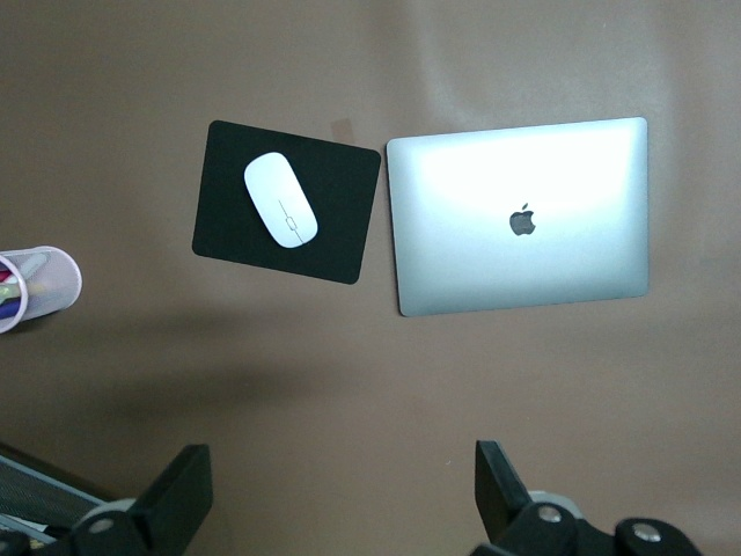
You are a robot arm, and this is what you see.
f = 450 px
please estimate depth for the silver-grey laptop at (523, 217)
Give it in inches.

Close to 20.9 inches.

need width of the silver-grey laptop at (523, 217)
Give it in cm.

I'd put it at 20.8 centimeters.

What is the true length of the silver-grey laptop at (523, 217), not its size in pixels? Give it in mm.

It measures roughly 303 millimeters.

